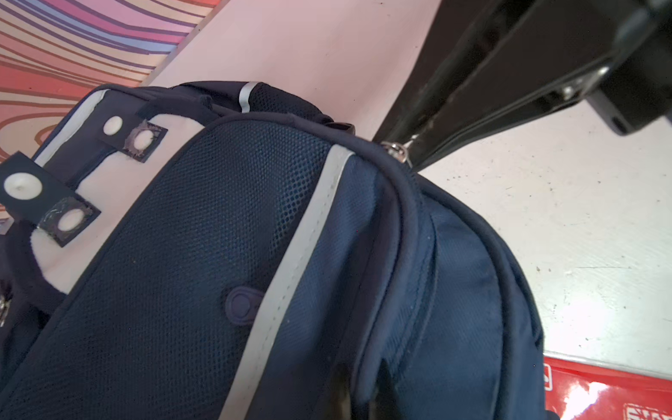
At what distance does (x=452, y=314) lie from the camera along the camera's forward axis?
99 millimetres

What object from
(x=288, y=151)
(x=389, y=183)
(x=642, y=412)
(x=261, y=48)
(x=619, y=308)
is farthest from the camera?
(x=261, y=48)

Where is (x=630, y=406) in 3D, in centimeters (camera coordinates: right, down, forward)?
(22.2, 13.8, 20.3)

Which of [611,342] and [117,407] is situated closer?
[117,407]

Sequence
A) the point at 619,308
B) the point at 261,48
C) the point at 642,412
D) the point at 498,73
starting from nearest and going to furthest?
the point at 498,73 → the point at 642,412 → the point at 619,308 → the point at 261,48

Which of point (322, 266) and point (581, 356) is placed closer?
point (322, 266)

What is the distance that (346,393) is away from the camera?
2.95 inches

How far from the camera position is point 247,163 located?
13.5 cm

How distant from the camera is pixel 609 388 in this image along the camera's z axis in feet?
0.689

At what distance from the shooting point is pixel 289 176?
0.403 feet

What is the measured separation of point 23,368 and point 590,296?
0.376 metres

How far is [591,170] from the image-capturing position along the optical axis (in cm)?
27.0

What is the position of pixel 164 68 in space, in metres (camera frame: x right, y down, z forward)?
(-0.239, -0.185, 0.417)

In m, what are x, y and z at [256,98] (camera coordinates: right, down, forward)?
(-0.056, -0.074, 0.210)

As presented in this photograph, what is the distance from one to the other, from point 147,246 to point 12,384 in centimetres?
8.0

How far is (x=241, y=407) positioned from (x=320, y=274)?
2.02 inches

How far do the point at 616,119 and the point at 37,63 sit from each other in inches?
19.54

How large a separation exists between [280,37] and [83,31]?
22.2 cm

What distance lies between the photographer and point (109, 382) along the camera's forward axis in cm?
12.5

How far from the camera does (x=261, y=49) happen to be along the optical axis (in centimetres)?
38.3

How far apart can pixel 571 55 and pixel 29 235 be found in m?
0.273

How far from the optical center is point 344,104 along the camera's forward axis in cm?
33.6

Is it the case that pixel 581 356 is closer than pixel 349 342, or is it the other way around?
pixel 349 342
